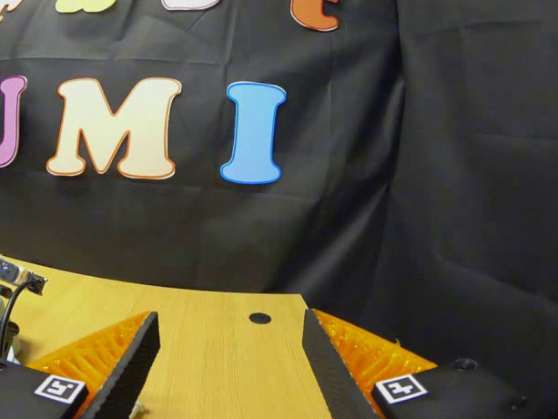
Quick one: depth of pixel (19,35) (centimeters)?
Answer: About 46.5 cm
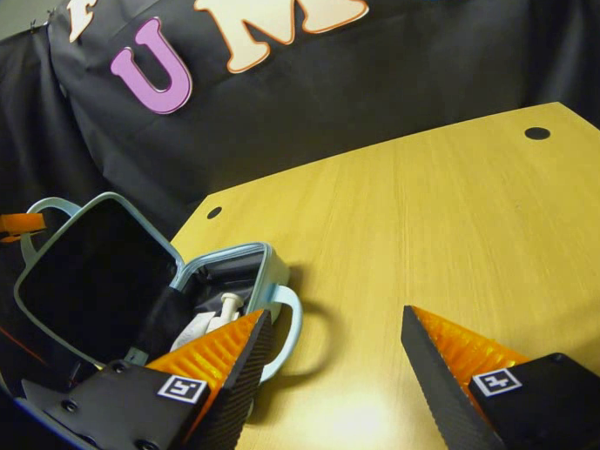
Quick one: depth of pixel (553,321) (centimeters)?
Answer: About 18.3 cm
